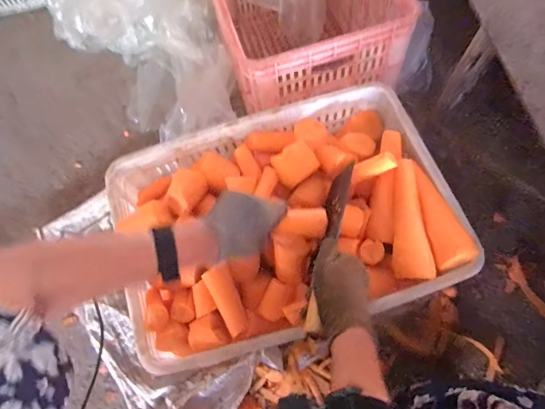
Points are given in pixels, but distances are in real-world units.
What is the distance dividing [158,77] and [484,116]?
0.833 meters

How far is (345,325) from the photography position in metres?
0.384

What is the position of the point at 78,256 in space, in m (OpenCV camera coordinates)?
(-0.189, 0.050, 0.362)

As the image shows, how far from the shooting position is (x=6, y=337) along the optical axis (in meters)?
0.269

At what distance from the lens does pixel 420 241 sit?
52.0 centimetres

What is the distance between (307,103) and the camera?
642 millimetres

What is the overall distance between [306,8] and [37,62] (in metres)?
0.808

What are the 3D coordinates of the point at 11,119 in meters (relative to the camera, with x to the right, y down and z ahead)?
(-0.754, -0.246, 1.070)

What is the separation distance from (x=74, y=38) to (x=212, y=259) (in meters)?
0.948

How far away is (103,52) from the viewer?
105.6 centimetres

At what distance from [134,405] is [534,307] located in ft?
2.647

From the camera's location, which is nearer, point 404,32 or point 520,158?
point 404,32

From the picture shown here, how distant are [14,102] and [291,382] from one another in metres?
1.079

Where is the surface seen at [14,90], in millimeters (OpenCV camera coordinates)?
(-754, -332, 1083)

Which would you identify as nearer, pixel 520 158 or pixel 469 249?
pixel 469 249

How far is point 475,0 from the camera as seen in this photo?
585 millimetres

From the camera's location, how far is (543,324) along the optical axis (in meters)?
0.704

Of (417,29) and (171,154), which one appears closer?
(171,154)

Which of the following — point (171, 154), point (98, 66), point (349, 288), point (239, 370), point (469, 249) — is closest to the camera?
point (349, 288)

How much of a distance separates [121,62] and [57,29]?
0.726 ft

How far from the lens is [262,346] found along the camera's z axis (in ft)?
2.389

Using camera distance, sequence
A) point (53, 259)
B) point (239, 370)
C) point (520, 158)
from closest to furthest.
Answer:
point (53, 259)
point (239, 370)
point (520, 158)

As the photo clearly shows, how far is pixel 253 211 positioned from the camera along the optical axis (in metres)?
0.476
